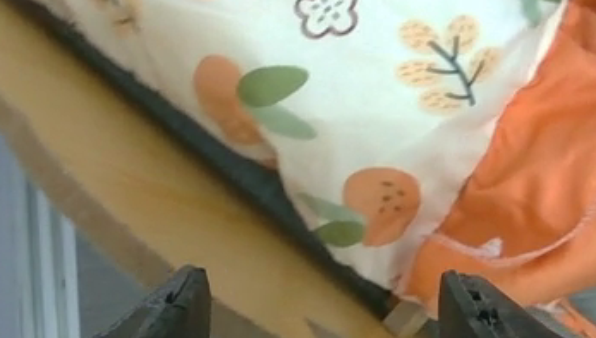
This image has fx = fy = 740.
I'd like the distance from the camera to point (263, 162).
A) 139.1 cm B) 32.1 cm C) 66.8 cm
B
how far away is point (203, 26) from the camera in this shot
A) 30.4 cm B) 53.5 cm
A
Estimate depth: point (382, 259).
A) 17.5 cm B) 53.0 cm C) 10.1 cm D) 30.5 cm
D
